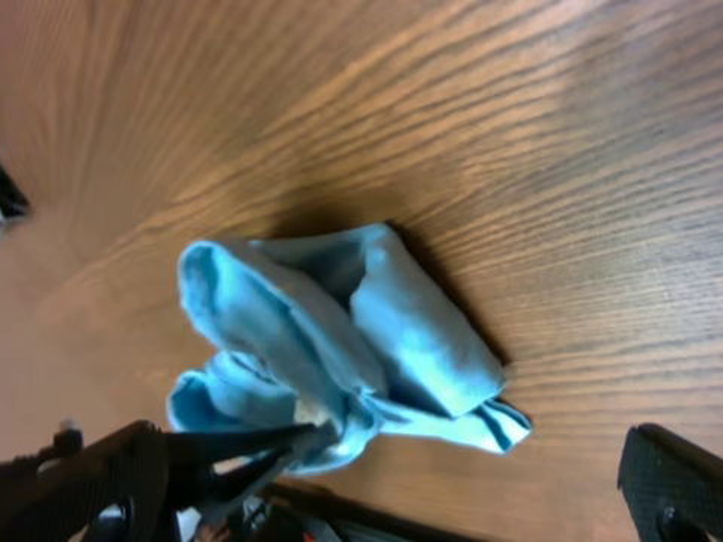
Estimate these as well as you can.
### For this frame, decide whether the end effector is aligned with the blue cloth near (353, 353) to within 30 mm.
No

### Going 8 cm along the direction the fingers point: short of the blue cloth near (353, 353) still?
Yes

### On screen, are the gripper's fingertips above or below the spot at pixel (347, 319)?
Below

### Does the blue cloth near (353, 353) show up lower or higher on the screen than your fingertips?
Higher

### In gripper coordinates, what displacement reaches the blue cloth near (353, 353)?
20 mm to the left; 59 mm down; 120 mm forward

